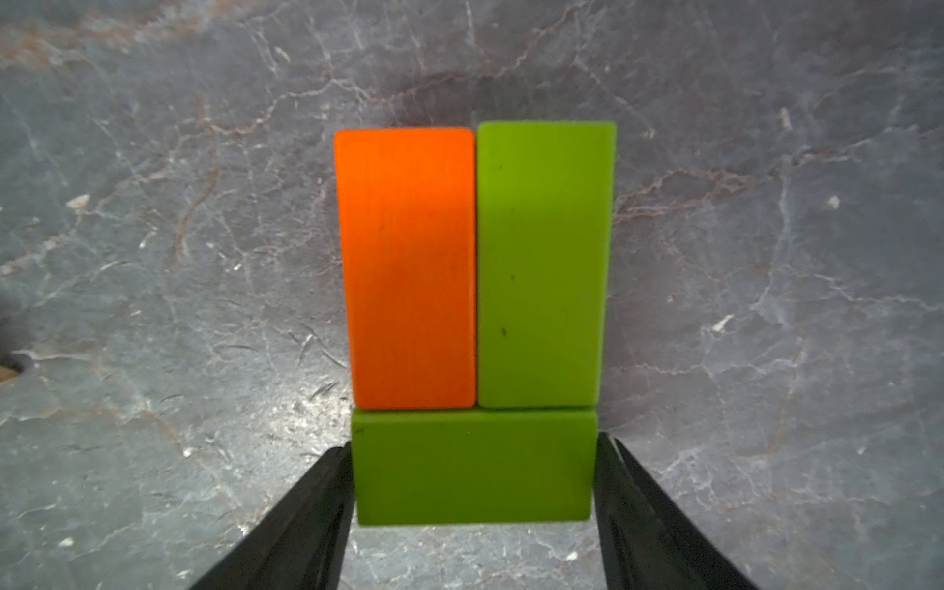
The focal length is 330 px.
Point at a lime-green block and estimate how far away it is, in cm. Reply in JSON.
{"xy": [444, 465], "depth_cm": 8.5}
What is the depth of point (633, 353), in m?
0.11
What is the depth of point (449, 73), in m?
0.10
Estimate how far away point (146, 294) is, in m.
0.10
